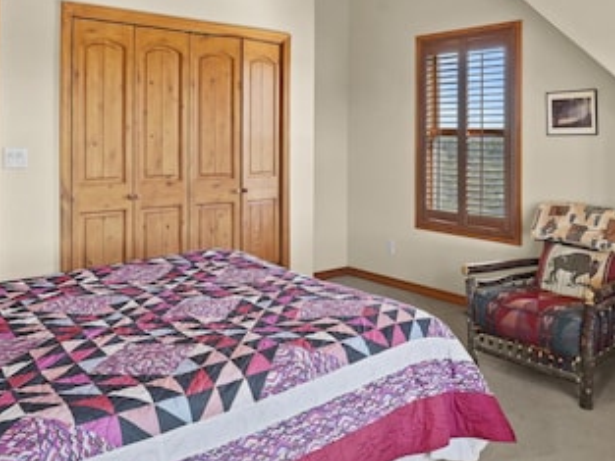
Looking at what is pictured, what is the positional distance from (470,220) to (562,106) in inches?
48.8

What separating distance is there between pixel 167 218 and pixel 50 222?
2.46 ft

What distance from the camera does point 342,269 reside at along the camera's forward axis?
6.10 meters

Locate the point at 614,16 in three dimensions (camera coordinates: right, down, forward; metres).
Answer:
(1.65, -1.15, 3.01)

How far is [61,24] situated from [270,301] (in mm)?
2335

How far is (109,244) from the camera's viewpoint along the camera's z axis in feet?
13.7

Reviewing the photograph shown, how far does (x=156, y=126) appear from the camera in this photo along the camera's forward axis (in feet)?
13.9

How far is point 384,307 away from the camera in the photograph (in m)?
2.36

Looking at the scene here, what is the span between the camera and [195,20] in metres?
4.27

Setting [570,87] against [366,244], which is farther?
[366,244]

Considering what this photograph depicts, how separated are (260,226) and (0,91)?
6.40 feet

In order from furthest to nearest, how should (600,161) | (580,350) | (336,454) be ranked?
(600,161), (580,350), (336,454)

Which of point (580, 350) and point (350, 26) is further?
point (350, 26)

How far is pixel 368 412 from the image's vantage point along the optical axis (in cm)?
203

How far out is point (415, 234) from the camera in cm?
539

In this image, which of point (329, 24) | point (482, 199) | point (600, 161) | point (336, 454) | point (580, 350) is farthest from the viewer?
point (329, 24)

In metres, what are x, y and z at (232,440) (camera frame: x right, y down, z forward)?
(-0.18, 0.55, 1.77)

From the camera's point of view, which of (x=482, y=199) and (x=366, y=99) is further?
(x=366, y=99)

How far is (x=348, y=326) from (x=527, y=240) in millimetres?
2791

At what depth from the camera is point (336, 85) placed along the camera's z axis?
585cm

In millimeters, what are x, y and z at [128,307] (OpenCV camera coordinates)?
(-652, 274, 2508)

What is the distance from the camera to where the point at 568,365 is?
10.4ft

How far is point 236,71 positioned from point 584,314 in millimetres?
2917
